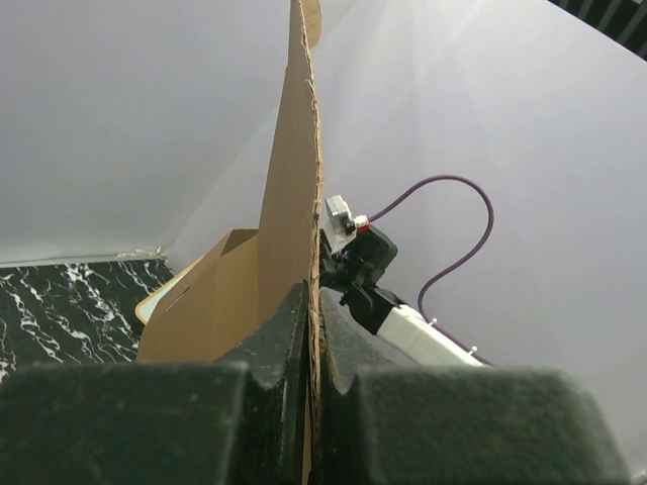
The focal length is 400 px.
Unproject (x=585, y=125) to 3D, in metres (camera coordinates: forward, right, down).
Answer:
(0.678, 0.467, -0.207)

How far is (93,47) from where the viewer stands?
0.58 metres

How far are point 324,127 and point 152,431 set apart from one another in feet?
2.97

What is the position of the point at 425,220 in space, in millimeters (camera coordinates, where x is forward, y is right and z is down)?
(795, 218, -49)

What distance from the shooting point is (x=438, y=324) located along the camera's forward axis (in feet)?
2.58

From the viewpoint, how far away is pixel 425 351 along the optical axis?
54.3 cm

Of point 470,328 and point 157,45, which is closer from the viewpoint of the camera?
point 157,45

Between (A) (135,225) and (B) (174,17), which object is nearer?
(B) (174,17)

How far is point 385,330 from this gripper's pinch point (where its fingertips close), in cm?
44.3

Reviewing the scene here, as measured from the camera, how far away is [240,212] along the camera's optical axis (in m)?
1.01

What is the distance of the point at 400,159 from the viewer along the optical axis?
81.7cm

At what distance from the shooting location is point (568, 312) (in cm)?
69.4

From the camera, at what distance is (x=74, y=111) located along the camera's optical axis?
0.63 m

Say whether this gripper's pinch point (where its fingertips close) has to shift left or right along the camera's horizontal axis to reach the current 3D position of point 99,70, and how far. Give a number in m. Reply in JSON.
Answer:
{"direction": "left", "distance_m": 0.336}

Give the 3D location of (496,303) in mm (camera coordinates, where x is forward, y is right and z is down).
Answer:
(744, 341, 110)

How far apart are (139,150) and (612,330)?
926 millimetres

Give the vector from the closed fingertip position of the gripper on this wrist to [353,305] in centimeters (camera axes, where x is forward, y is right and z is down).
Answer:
(44.6, 5.7, 7.2)

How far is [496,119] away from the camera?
73.8cm

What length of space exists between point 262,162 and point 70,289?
49.8 centimetres

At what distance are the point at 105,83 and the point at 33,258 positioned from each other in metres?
0.37

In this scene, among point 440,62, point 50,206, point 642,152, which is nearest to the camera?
point 642,152

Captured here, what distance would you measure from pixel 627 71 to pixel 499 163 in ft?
0.78

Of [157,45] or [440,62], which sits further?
[440,62]

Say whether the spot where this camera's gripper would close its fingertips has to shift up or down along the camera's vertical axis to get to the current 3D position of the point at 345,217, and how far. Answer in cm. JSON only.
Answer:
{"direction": "up", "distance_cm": 5.7}

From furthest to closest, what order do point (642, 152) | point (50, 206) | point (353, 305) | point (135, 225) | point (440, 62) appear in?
point (135, 225) → point (440, 62) → point (50, 206) → point (642, 152) → point (353, 305)

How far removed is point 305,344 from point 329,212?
482 mm

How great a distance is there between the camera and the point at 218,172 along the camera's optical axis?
101.6cm
